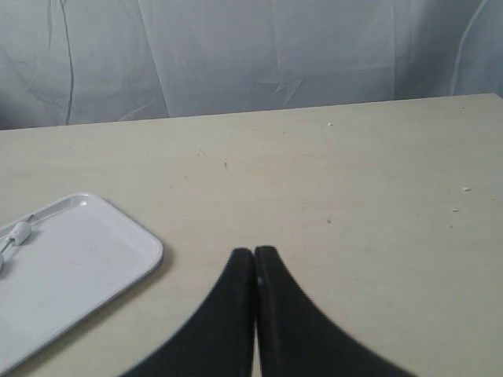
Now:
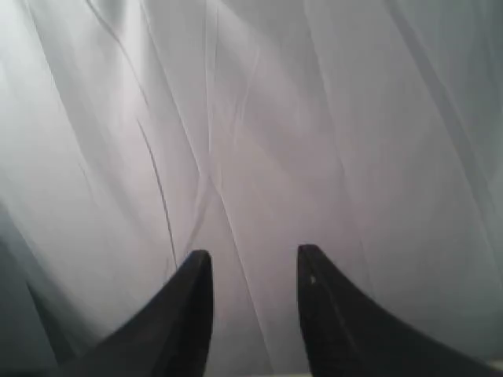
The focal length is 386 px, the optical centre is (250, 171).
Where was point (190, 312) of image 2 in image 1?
on the gripper
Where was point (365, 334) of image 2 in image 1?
on the gripper
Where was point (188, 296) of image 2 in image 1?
on the gripper
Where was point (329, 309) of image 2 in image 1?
on the gripper
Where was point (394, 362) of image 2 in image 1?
on the gripper
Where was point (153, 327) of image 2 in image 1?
on the gripper
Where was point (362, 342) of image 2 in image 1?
on the gripper
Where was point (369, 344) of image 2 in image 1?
on the gripper
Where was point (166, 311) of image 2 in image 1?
on the gripper
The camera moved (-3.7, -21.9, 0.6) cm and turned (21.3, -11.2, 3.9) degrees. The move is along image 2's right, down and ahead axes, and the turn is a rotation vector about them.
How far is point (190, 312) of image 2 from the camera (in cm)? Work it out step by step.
In image 1: it moves with the camera, so can't triangulate
Estimated depth ≈ 8.7 cm
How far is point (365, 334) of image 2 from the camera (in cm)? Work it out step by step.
In image 1: it moves with the camera, so can't triangulate
Estimated depth ≈ 7.1 cm
